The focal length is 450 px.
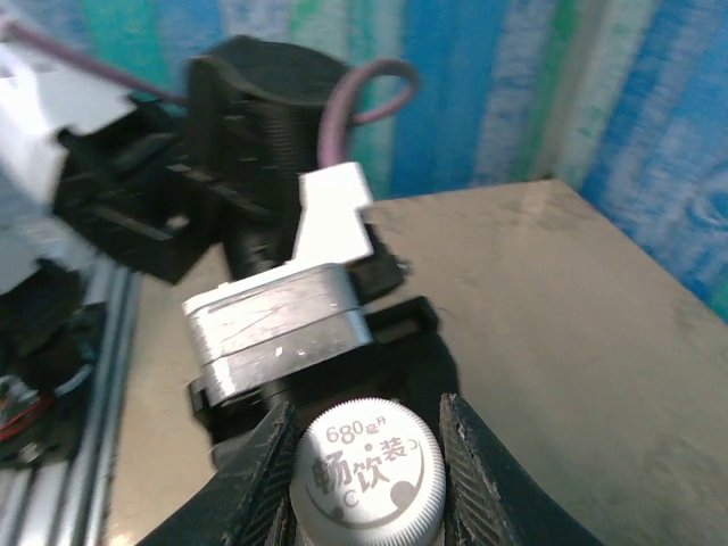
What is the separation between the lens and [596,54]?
27.78 inches

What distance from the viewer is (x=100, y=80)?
0.728 feet

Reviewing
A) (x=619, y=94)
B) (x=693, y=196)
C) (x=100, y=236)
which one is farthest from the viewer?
(x=619, y=94)

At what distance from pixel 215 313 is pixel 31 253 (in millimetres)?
358

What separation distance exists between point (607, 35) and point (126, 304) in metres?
0.800

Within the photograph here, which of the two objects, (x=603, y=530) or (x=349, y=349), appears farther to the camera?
(x=603, y=530)

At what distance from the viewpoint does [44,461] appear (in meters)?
0.398

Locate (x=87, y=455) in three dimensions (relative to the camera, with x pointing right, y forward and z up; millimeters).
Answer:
(-258, 411, -172)

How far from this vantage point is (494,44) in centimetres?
68.2

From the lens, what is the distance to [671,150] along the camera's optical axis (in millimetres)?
613

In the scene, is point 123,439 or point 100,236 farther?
point 123,439

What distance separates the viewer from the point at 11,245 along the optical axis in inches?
13.97

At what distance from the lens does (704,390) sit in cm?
47.7

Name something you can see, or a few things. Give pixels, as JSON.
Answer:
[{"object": "white cap", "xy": [366, 471]}]

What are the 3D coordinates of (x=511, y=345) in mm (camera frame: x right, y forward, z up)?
(172, 519, -87)

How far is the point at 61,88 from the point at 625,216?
745 mm

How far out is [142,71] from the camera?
57.6cm

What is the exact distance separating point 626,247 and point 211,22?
0.659 m
